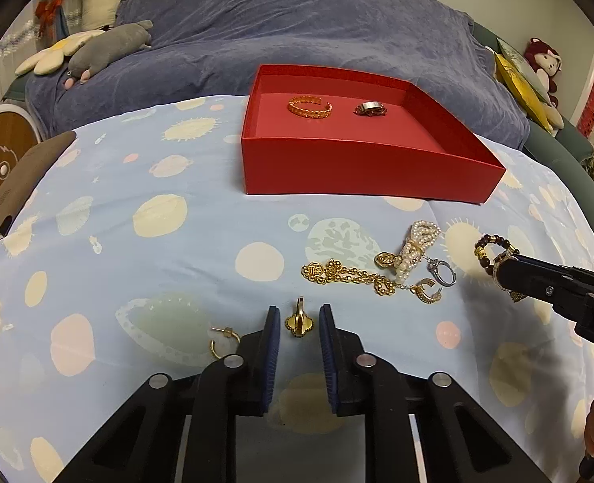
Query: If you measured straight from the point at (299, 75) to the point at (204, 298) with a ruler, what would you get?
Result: Around 32.9 centimeters, point to point.
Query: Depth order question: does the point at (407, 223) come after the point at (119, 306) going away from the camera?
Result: Yes
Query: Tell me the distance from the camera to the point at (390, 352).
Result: Roughly 11.9 centimeters from the viewpoint.
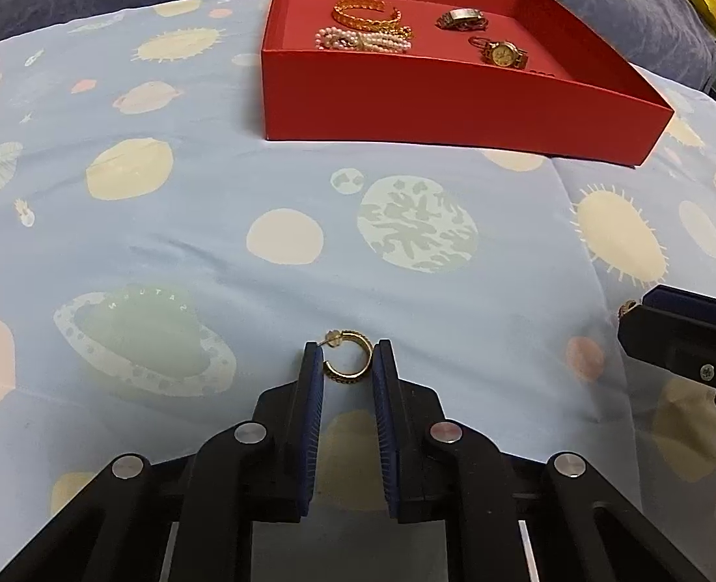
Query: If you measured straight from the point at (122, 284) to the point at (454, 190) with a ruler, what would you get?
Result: Around 14.6 centimeters, point to point.
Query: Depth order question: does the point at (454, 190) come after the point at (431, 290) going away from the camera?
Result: Yes
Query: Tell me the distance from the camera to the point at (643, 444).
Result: Roughly 12.2 centimeters from the viewpoint.
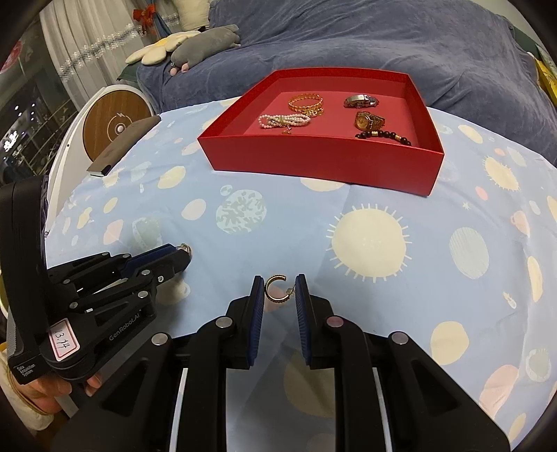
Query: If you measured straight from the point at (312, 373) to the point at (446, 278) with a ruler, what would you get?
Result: Around 11.9 centimeters, point to point.
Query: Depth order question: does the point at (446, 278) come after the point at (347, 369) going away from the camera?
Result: Yes
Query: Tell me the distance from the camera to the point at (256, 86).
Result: Roughly 28.1 centimeters from the viewpoint.
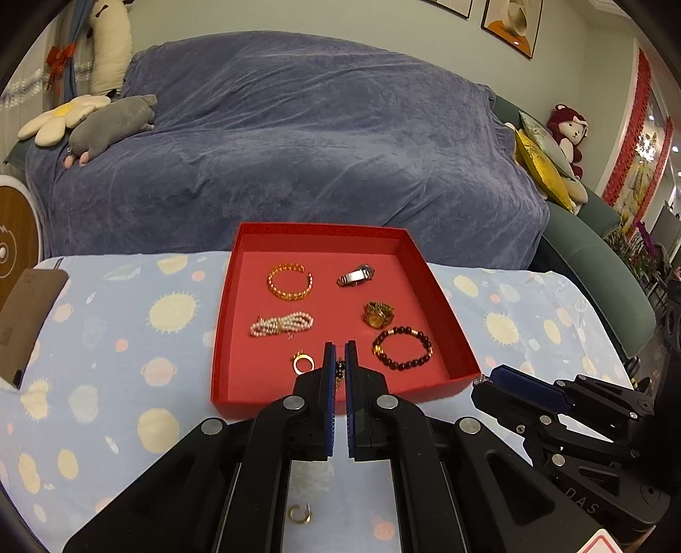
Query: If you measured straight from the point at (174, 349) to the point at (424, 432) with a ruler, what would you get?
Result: Around 25.9 centimeters, point to point.
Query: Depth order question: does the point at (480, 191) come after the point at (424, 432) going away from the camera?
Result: Yes
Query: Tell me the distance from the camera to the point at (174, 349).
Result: Roughly 23.0 centimeters from the viewpoint.
